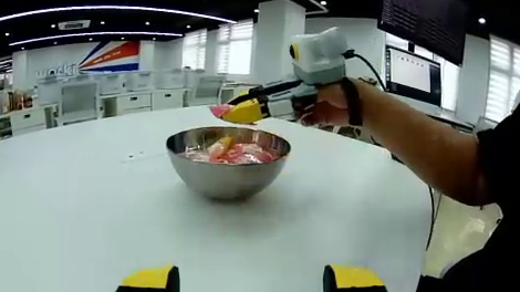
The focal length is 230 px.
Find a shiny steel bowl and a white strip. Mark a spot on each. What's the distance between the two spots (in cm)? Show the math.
Shiny steel bowl: pixel (218, 180), depth: about 30.1 cm
White strip: pixel (87, 33), depth: about 476.1 cm
Difference in the image plane: about 587.0 cm
Depth difference = 476.1 - 30.1 = 446.0 cm
Total distance = sqrt(difference in the image plane^2 + depth difference^2) = sqrt(587.0^2 + 446.0^2) = 737.2 cm
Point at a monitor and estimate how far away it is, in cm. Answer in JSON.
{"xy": [413, 75], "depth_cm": 81.6}
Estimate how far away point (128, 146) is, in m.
0.583
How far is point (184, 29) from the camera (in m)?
5.949
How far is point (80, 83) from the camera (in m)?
1.662
